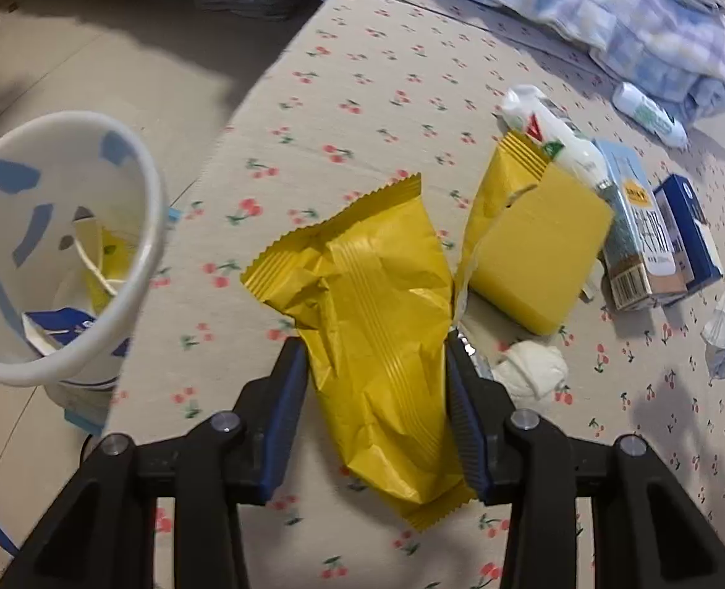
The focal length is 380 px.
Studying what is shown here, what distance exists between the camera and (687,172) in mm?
327

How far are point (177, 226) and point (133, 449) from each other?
13.3 centimetres

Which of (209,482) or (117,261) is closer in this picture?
(209,482)

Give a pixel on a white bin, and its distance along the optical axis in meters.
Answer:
(49, 248), 0.271 meters

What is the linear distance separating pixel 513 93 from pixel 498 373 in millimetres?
206

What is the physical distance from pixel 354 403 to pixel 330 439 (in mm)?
52

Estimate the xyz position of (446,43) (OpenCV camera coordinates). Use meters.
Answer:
(0.078, -0.232, 0.292)

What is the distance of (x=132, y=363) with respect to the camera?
148 millimetres

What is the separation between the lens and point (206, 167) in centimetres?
19.1

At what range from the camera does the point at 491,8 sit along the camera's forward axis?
322 millimetres

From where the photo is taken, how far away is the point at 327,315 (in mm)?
117

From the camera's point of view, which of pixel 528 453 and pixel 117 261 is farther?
pixel 117 261

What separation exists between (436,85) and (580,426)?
260 millimetres

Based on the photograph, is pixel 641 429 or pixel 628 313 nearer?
pixel 641 429

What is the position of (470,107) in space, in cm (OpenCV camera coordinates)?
(8.3, -14.2, 25.8)

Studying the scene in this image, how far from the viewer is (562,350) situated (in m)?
0.196

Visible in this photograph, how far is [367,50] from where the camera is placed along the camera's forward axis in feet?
0.853

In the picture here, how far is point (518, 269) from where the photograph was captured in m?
0.171
